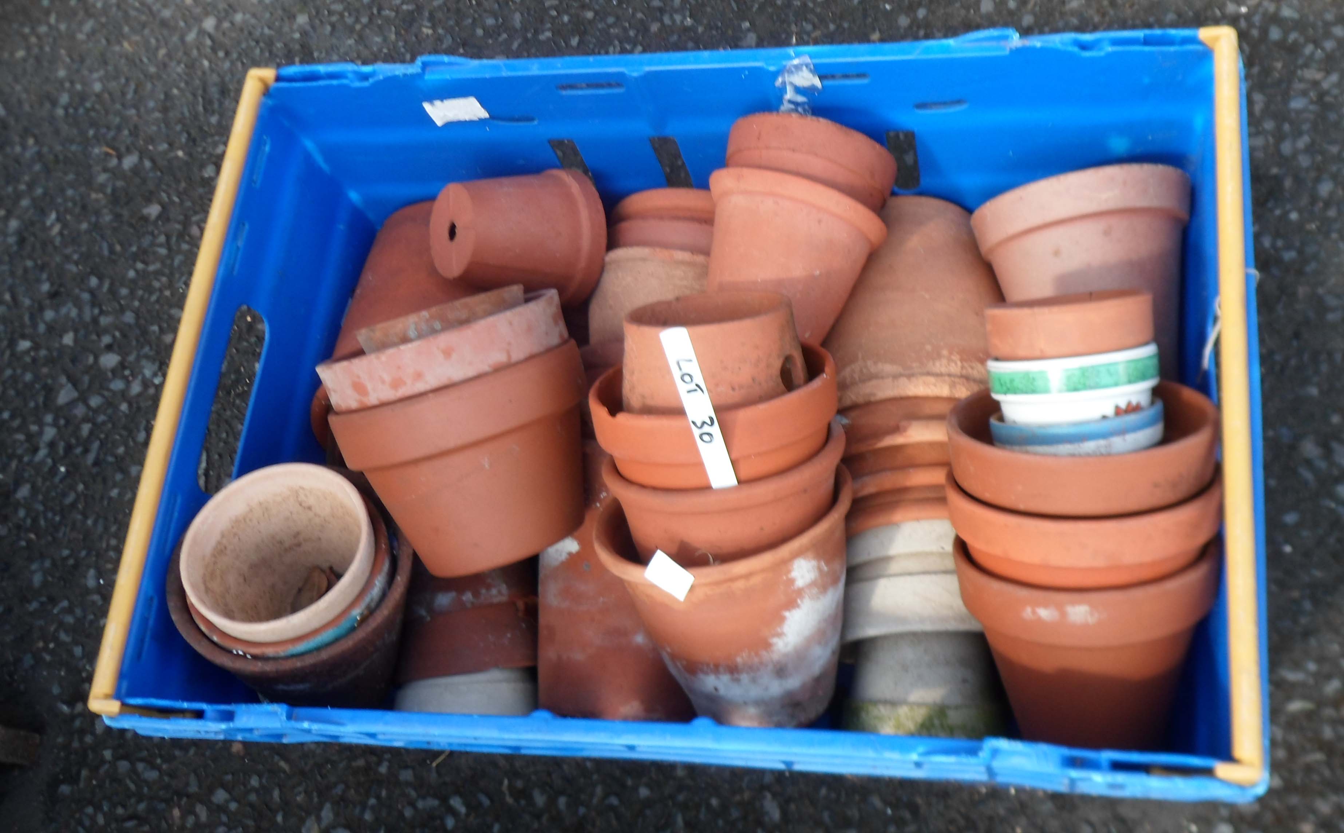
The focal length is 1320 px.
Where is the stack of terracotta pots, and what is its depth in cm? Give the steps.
Pixel: (1087, 535)
Endpoints: (1071, 297), (1099, 745)
Size in pixels = √((1099 − 1071)² + (745 − 297)²) = 449 px
True size ≈ 20.1 cm
Depth = focal length × true size ÷ size in pixels = 1320 × 20.1 ÷ 449 = 59.1 cm
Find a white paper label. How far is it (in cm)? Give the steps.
Pixel: (698, 407)
Endpoints: (669, 327), (726, 488)
Size in pixels = √((726 − 669)² + (488 − 327)²) = 171 px
True size ≈ 7.6 cm
Depth = focal length × true size ÷ size in pixels = 1320 × 7.6 ÷ 171 = 58.7 cm
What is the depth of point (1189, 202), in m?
0.700
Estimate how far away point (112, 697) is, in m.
0.644
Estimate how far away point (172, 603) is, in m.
0.684
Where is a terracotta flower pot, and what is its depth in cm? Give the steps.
Pixel: (598, 630)
Endpoints: (585, 445), (620, 719)
Size in pixels = √((620 − 585)² + (719 − 445)²) = 276 px
True size ≈ 15.2 cm
Depth = focal length × true size ÷ size in pixels = 1320 × 15.2 ÷ 276 = 72.7 cm
